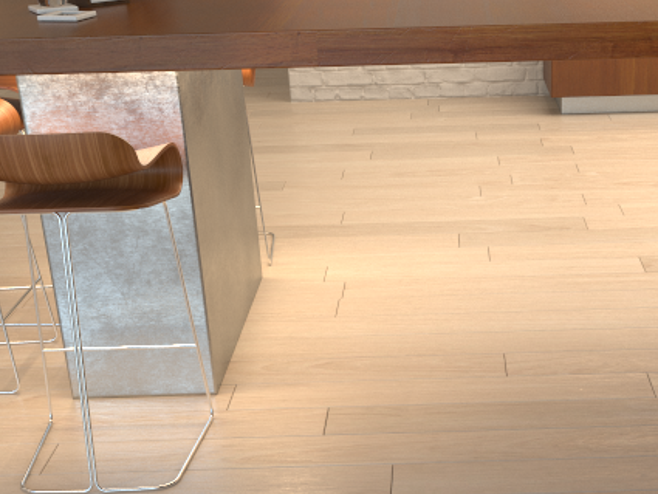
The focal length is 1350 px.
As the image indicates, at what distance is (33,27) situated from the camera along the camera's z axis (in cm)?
316

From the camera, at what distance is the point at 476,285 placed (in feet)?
14.1

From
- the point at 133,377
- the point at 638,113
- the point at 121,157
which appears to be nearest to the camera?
the point at 121,157

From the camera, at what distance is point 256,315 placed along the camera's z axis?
4145mm

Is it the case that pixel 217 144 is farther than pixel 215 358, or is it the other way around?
pixel 217 144

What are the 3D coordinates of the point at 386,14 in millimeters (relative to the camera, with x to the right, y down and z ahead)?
(131, -492, 3139)

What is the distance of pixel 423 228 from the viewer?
16.4 feet

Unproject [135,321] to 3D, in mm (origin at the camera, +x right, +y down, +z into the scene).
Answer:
(-483, 190, 3499)

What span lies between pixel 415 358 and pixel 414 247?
1097 millimetres

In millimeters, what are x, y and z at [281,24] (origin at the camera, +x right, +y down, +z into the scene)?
(-94, -454, 3053)

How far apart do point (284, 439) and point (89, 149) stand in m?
0.83

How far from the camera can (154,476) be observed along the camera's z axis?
3077 mm

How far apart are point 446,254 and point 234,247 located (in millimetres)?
943

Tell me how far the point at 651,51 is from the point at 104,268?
142cm

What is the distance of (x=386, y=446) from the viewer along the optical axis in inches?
124

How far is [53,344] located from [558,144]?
2973 millimetres

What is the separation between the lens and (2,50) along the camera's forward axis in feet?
9.86

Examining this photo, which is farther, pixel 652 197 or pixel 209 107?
pixel 652 197

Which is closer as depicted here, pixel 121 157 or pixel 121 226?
pixel 121 157

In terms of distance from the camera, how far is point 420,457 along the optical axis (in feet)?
10.1

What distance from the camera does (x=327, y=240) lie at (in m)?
4.90

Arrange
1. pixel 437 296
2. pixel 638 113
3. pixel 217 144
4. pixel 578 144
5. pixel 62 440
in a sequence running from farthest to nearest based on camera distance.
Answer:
pixel 638 113, pixel 578 144, pixel 437 296, pixel 217 144, pixel 62 440

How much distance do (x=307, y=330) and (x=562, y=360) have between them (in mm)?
778
